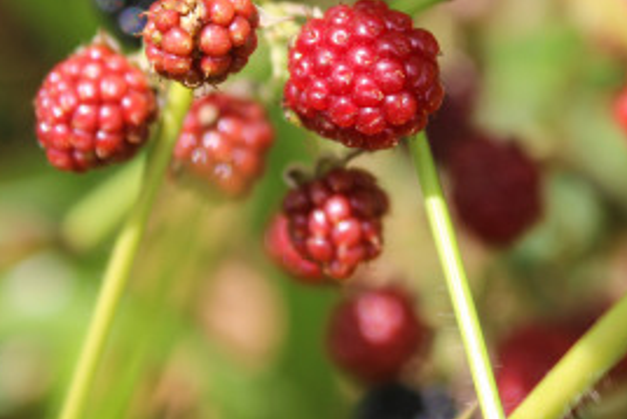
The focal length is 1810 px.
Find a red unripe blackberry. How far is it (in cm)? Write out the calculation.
Location: (363, 76)
Edge pixels: (288, 71), (441, 80)
Size in pixels = √((441 − 288)² + (80 − 71)²) = 153 px
True size ≈ 1.2 cm
Distance from the camera = focal length × true size / size in pixels = 1810 × 1.2 / 153 = 14.2 cm
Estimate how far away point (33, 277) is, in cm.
25.6
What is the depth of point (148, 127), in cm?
15.5
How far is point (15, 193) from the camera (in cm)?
26.1
